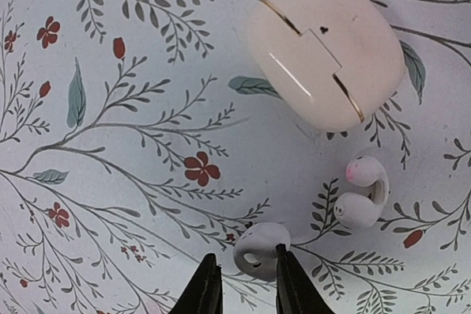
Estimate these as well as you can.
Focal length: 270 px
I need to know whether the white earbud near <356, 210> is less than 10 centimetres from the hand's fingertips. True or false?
True.
